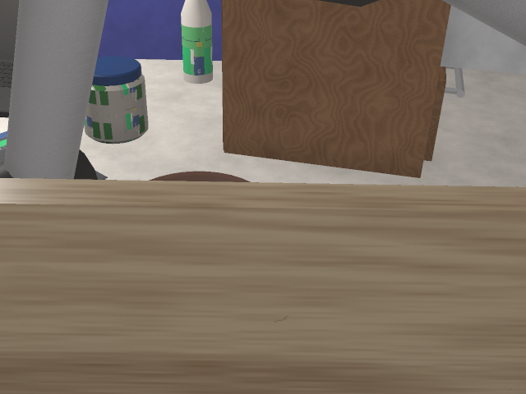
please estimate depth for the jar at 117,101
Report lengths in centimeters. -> Looks like 82.0 cm.
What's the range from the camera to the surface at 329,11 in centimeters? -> Roughly 71.4 cm.
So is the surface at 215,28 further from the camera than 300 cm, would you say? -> no
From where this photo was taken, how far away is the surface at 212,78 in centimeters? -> About 107.7 cm.
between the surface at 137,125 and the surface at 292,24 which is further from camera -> The farther one is the surface at 137,125.
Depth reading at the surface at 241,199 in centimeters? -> 24.7 cm.
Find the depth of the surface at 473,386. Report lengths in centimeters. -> 29.3 cm.
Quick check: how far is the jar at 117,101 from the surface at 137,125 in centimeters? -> Straight line: 5.0 cm.
